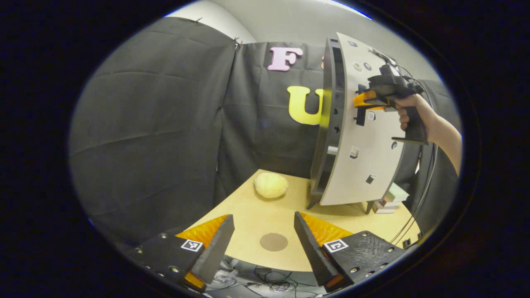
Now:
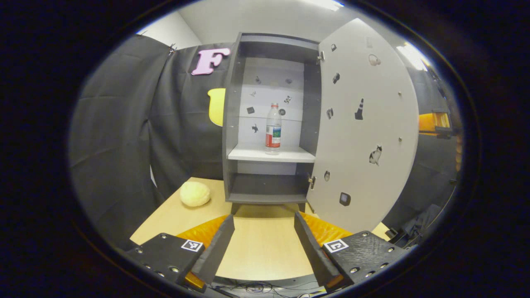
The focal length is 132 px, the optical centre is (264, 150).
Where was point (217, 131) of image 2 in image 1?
[296, 127]
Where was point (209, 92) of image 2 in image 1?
[289, 89]
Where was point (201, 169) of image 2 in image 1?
[273, 163]
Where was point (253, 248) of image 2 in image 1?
hidden
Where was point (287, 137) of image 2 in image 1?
hidden
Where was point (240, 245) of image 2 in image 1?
hidden
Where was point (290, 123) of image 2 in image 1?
hidden
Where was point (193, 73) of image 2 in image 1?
[269, 68]
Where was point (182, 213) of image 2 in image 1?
[256, 204]
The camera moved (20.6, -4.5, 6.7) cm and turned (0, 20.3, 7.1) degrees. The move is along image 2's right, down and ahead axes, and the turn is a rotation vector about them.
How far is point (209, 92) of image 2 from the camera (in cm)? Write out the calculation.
In image 1: (289, 89)
Lens distortion: too large to triangulate
Depth ≈ 81.4 cm
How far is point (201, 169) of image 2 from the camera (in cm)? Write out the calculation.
In image 1: (273, 163)
Lens distortion: too large to triangulate
Depth ≈ 91.9 cm
